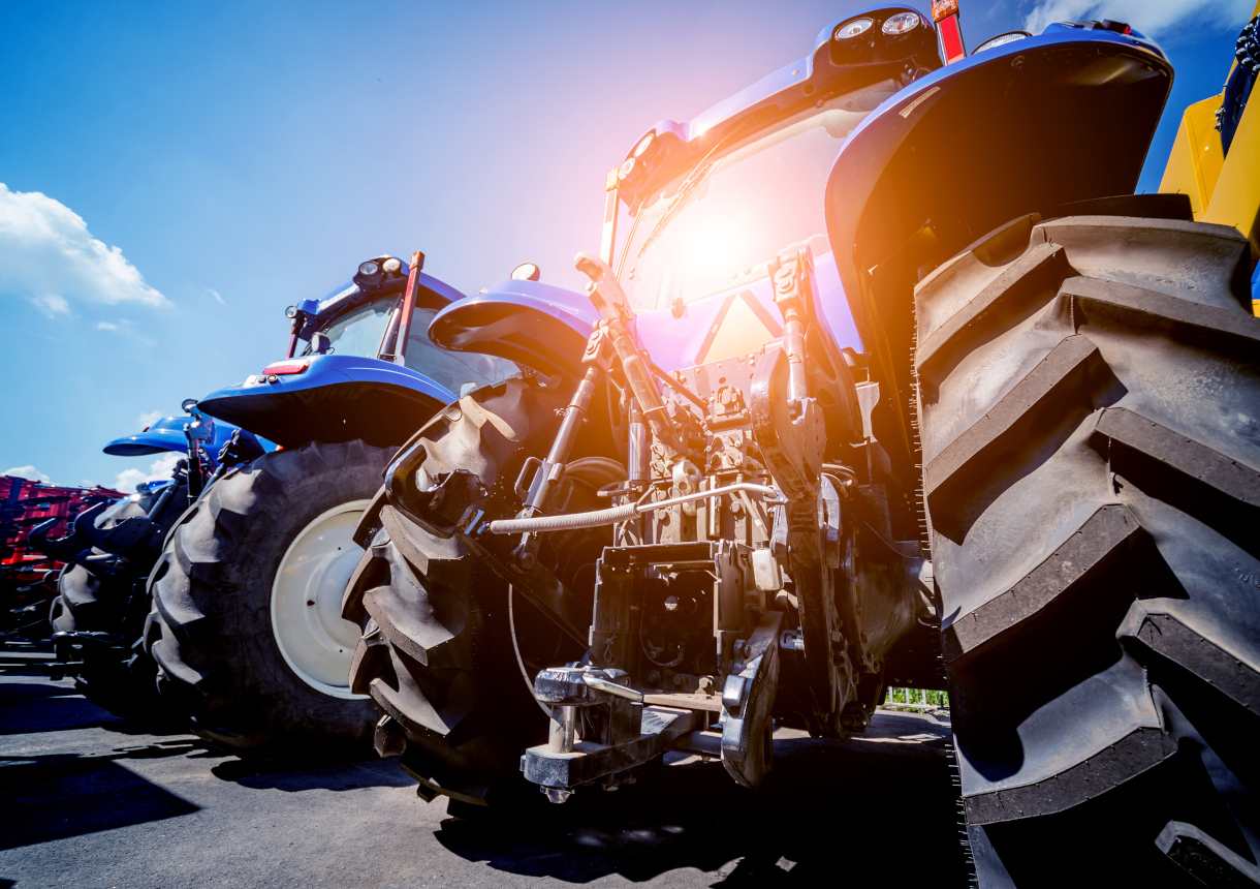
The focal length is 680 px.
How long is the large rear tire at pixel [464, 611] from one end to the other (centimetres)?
157
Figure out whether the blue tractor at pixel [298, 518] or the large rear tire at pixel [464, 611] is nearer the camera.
large rear tire
